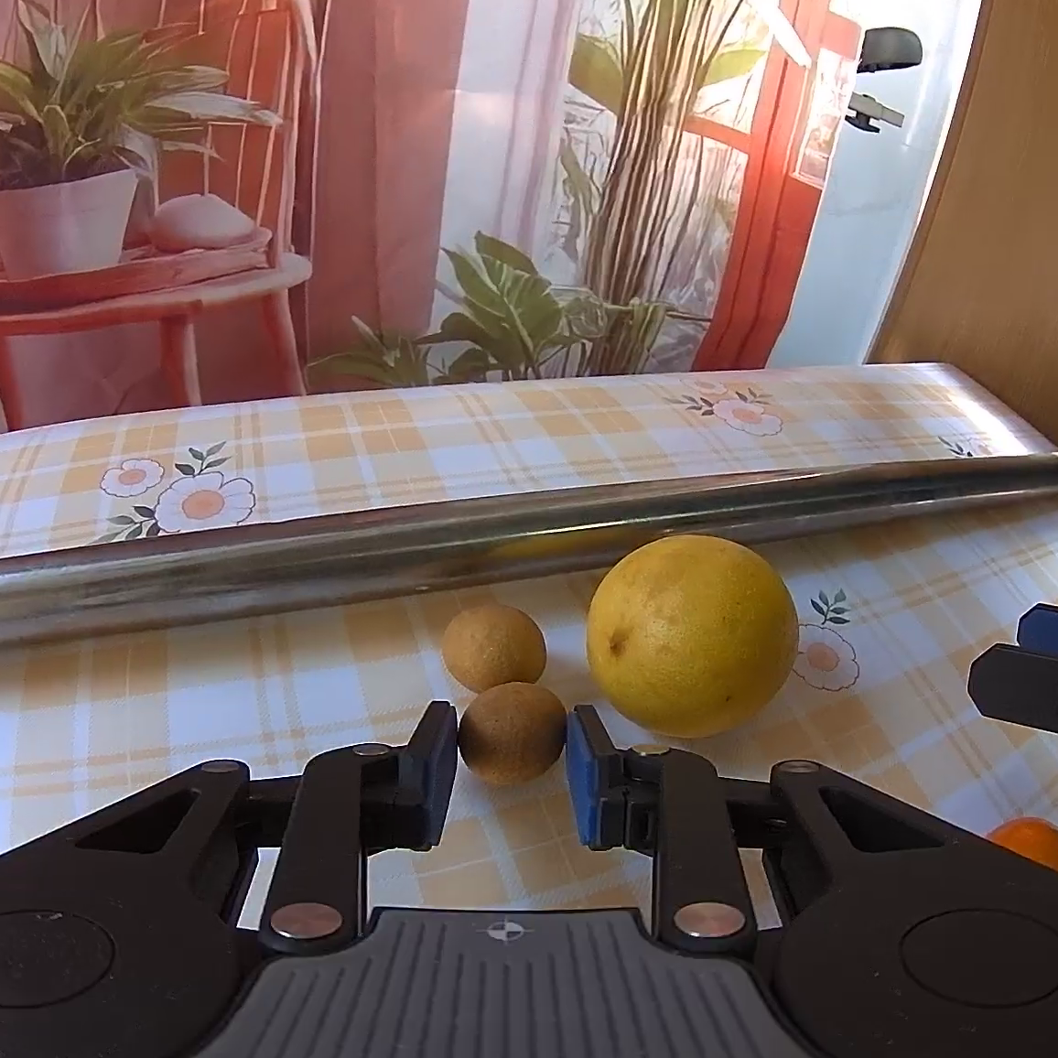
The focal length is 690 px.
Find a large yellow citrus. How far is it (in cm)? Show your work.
Location: (690, 621)
Edge pixels: (692, 535), (692, 737)
Apparent size = 737 − 535 = 202 px
True size ≈ 5.2 cm
Depth = focal length × true size / apparent size = 690 × 5.2 / 202 = 17.8 cm
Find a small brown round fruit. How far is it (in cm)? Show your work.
Location: (512, 728)
Edge pixels: (512, 683), (512, 783)
Apparent size = 783 − 683 = 100 px
True size ≈ 2.3 cm
Depth = focal length × true size / apparent size = 690 × 2.3 / 100 = 15.9 cm
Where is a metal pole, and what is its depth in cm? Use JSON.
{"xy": [303, 563], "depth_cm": 19.4}
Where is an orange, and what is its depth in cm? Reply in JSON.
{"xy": [1035, 840], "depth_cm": 13.3}
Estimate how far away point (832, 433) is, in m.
0.350
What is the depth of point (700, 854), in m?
0.073
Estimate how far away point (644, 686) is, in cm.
16.5
